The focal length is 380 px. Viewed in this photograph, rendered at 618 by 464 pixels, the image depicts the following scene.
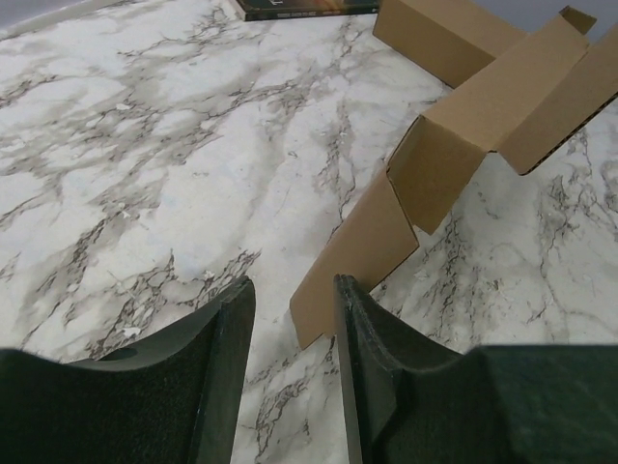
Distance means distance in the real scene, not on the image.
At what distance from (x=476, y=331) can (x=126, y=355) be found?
236 millimetres

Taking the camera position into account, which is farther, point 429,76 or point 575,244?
point 429,76

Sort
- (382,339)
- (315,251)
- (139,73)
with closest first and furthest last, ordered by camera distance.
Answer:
1. (382,339)
2. (315,251)
3. (139,73)

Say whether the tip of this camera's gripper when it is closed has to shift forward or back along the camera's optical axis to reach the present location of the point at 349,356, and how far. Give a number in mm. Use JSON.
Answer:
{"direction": "back", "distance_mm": 49}

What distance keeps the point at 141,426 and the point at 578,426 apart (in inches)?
2.16

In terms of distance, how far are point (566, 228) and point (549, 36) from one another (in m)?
0.168

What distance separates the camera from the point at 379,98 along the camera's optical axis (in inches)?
15.44

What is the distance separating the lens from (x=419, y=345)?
7.9 cm

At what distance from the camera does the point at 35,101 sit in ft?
1.015

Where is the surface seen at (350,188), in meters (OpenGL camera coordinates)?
(0.031, 0.039, -0.310)

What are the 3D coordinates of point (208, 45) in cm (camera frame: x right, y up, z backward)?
(-11.0, 20.1, -39.7)

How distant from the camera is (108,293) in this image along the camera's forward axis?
0.744 ft

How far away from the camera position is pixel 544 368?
0.032 m

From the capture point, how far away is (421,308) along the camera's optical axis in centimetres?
25.6

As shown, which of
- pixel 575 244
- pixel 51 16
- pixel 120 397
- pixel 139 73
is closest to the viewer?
pixel 120 397

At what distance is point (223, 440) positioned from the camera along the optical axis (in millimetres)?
96

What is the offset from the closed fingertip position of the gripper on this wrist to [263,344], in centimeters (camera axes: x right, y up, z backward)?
(-2.2, -4.5, -7.5)

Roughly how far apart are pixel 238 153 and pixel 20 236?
0.161 meters

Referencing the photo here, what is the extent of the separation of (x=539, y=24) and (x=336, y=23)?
0.330 meters

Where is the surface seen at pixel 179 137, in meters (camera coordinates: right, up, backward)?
(-0.110, 0.082, -0.312)

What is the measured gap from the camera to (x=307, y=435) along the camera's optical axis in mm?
200

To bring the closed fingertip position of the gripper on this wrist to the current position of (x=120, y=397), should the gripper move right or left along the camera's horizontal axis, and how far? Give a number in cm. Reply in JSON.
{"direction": "left", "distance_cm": 1.7}

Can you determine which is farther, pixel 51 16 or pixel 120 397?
pixel 51 16

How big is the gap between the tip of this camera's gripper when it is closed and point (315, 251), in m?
0.121

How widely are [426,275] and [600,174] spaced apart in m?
0.253

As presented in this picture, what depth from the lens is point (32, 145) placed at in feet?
0.927

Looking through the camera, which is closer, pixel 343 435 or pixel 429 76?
pixel 343 435
